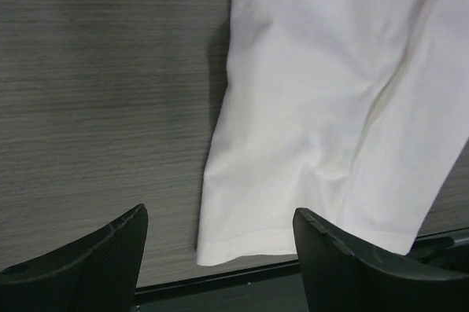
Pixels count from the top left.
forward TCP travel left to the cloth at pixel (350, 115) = 11 centimetres
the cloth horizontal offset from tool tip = 10 centimetres right
